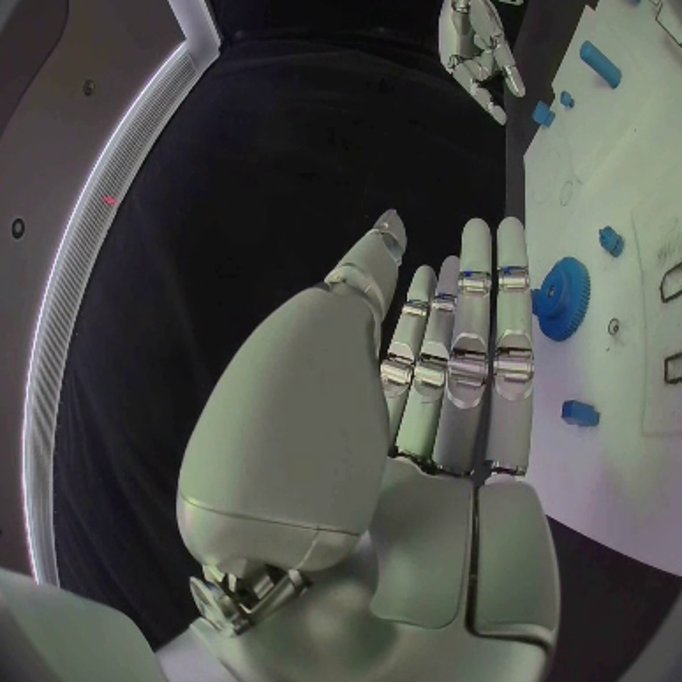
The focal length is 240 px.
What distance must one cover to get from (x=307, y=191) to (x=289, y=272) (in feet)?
0.693

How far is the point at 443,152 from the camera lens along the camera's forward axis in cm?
63.1

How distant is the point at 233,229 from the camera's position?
656 millimetres

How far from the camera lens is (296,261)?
2.060 ft

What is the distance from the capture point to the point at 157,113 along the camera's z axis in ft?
2.485

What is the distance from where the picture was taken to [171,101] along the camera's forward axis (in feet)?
2.576

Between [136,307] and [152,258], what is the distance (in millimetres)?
150

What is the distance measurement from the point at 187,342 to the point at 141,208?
22.59 inches

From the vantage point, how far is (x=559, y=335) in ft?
0.463

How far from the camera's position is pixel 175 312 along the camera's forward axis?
0.641 metres

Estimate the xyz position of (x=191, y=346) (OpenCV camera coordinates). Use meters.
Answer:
(-0.435, 0.019, 0.624)

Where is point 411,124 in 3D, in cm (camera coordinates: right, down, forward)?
(23.8, -58.1, 65.7)

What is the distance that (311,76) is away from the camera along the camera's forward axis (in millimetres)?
721

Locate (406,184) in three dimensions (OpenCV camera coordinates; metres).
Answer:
(0.191, -0.365, 0.627)

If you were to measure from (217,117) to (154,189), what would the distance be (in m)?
0.355

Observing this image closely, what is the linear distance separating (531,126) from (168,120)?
140.6 centimetres

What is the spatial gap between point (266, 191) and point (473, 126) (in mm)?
746

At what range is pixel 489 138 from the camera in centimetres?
63.0
